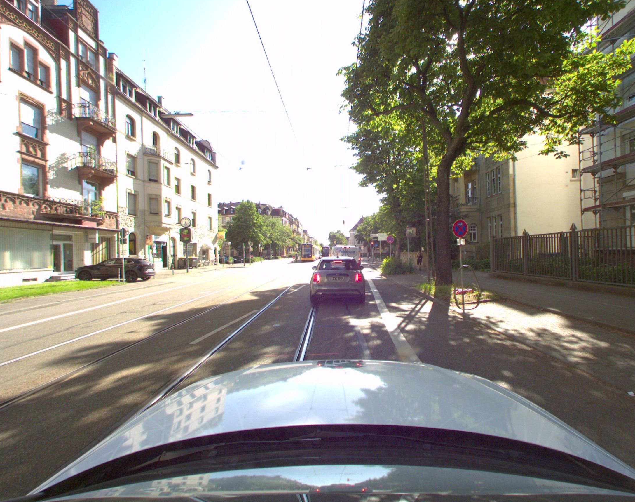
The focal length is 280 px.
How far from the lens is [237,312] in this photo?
7.67m

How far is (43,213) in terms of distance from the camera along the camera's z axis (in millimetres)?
18515

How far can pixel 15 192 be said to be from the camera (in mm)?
17089

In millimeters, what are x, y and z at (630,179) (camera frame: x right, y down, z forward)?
(15150, -3430, 12680)

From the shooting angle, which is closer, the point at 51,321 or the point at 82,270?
the point at 51,321

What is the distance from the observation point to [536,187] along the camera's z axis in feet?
69.7

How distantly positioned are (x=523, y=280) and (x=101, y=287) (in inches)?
805

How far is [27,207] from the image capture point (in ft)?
58.2

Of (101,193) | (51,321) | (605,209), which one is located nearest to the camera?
(51,321)

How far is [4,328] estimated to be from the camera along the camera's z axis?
7247 mm

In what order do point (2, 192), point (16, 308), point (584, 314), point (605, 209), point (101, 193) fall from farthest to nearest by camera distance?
point (101, 193)
point (2, 192)
point (605, 209)
point (16, 308)
point (584, 314)

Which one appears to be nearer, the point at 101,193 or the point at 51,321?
the point at 51,321

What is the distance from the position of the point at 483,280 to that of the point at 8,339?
1550cm

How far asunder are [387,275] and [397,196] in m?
5.35

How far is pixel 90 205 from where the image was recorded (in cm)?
2112

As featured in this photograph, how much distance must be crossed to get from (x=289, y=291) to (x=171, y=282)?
1160 centimetres

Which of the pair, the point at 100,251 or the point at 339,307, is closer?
the point at 339,307

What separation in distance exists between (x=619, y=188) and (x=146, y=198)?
3458 cm

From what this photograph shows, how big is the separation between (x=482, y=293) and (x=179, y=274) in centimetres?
2387

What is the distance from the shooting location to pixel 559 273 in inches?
410

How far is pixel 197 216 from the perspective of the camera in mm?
39094

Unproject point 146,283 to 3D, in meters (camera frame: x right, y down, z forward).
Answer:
(-10.35, 1.99, 18.01)

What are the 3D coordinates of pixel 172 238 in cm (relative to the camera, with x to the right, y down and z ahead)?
(-1622, -136, 3324)
